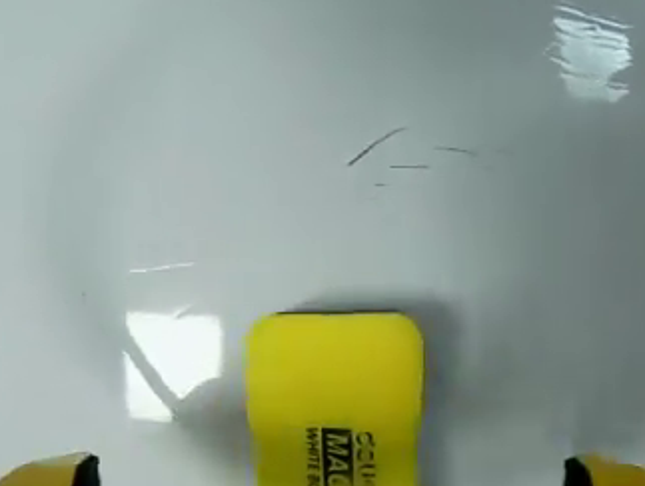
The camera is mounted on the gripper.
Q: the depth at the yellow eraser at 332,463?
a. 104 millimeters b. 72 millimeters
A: a
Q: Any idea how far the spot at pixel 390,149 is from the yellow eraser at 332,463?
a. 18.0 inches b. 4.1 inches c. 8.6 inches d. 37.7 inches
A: b
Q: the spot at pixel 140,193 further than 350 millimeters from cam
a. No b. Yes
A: a
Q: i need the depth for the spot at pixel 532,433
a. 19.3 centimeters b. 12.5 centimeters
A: b
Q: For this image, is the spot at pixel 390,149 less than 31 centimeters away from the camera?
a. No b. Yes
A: b
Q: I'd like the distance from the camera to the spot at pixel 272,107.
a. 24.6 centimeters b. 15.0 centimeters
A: b
